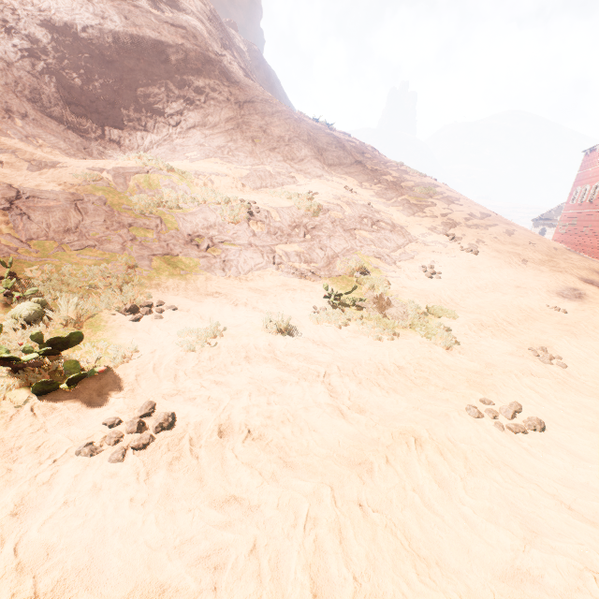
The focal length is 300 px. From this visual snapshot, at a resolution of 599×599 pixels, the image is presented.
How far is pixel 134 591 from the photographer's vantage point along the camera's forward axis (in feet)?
5.44

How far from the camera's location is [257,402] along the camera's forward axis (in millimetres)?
3312

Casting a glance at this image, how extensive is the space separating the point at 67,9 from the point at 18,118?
6509 mm

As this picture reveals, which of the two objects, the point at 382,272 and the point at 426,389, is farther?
the point at 382,272

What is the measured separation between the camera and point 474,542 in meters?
2.17

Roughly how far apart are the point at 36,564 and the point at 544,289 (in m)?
11.5

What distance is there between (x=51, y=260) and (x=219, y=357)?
4111 mm

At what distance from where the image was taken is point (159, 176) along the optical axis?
343 inches

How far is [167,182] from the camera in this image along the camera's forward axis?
8.76 metres

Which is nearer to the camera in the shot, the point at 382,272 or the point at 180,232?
the point at 180,232

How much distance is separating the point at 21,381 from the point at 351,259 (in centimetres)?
733

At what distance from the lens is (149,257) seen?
656cm

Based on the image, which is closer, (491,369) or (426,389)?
(426,389)

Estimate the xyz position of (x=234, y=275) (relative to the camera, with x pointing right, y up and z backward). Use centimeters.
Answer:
(-154, 57, -711)

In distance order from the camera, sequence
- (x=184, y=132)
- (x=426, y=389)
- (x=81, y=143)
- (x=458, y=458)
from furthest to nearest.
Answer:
1. (x=184, y=132)
2. (x=81, y=143)
3. (x=426, y=389)
4. (x=458, y=458)

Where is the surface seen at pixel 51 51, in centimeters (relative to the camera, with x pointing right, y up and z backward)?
(-943, 940, -1137)

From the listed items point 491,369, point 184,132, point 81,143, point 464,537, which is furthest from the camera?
point 184,132

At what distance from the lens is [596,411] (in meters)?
4.13

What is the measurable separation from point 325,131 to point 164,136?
29.0ft

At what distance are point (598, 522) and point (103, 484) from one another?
3966mm

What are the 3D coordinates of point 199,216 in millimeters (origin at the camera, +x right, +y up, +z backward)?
(-2665, 2215, -8008)

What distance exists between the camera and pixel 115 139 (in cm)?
1210

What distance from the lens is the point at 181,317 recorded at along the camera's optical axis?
5.07m
